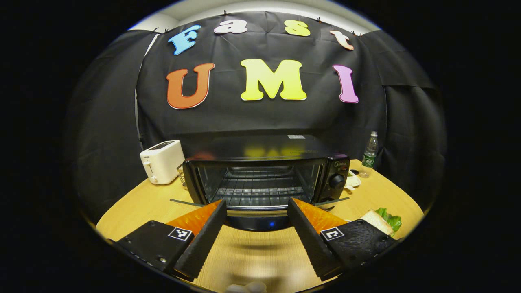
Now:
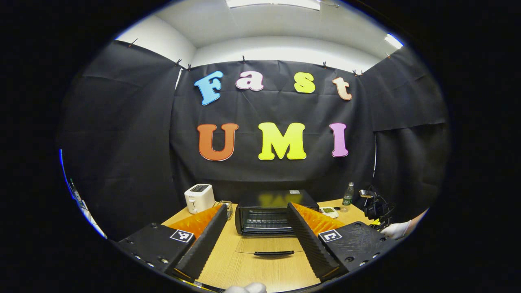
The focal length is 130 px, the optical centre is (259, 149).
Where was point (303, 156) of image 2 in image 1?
[303, 96]
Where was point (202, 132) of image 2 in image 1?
[172, 80]
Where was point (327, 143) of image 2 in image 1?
[331, 84]
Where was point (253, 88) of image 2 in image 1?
[234, 31]
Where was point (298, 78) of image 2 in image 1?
[289, 23]
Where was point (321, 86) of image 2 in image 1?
[317, 33]
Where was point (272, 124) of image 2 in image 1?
[258, 60]
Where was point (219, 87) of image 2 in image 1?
[194, 36]
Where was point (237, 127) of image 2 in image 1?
[213, 67]
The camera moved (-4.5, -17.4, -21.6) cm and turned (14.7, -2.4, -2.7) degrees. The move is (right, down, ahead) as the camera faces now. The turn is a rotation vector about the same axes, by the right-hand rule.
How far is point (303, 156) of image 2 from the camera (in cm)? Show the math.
Same point in image 1: (303, 96)
Lens distortion: too large to triangulate
Depth ≈ 81.1 cm
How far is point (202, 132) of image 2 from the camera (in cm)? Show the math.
Same point in image 1: (172, 80)
Lens distortion: too large to triangulate
Depth ≈ 82.4 cm
